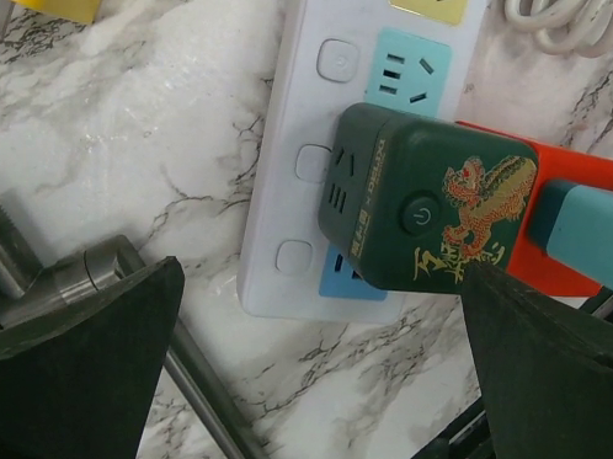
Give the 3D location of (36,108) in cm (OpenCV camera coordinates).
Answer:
(-11.7, -5.2, 21.5)

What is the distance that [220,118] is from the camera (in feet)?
0.736

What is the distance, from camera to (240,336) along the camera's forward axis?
261mm

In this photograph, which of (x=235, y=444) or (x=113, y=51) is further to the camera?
(x=235, y=444)

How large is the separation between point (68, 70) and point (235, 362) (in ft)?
0.535

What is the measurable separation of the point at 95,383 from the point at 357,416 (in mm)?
212

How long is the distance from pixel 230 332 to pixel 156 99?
0.403 feet

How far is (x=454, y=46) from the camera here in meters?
0.194

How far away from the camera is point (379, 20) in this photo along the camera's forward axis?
0.184 m

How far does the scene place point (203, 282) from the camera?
24.9 cm

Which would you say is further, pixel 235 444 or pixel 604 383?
pixel 235 444

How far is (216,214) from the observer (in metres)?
0.239

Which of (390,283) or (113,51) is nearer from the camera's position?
(390,283)

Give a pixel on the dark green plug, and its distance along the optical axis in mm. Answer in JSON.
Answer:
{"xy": [433, 207], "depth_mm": 147}

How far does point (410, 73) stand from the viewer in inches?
7.64

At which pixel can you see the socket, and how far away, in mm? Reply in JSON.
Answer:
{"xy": [316, 95], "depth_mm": 189}

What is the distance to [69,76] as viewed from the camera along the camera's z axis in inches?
8.37

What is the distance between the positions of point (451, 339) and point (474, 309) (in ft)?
0.503

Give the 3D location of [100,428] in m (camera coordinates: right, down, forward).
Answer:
(-0.043, 0.042, 0.106)
